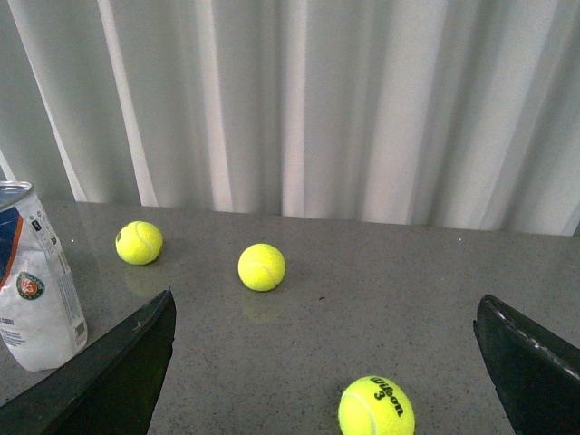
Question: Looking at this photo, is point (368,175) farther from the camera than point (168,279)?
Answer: Yes

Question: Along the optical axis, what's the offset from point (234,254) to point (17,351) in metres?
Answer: -0.238

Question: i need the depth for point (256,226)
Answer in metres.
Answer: 0.682

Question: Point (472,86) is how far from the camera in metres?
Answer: 0.588

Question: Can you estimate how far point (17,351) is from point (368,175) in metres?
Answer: 0.570

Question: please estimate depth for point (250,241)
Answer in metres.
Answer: 0.636

